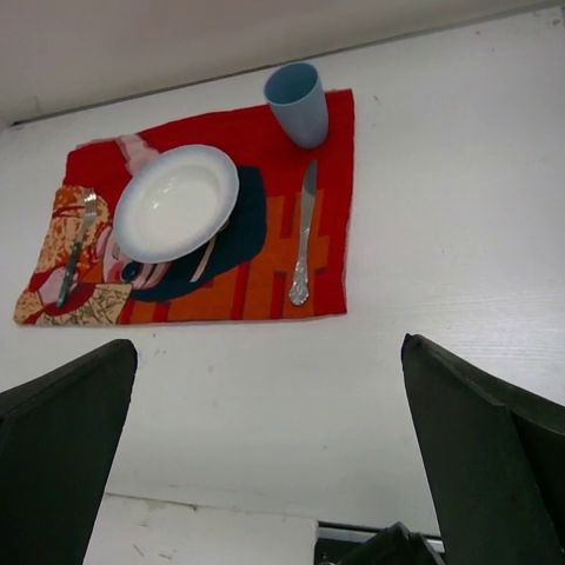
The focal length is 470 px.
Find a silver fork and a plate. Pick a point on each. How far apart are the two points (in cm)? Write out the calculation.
Silver fork: pixel (88, 197), depth ≈ 80.7 cm
Plate: pixel (175, 205), depth ≈ 71.9 cm
Difference across the image ≈ 17.5 cm
Depth difference = 80.7 - 71.9 = 8.8 cm
Distance = √(difference across the image² + depth difference²) = √(17.5² + 8.8²) = 19.6 cm
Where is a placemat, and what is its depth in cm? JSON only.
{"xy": [236, 277], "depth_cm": 63.2}
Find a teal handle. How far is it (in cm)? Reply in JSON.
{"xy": [78, 246], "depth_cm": 76.0}
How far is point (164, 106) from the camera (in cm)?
86.1
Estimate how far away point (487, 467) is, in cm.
8.7
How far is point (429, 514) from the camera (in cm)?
44.8
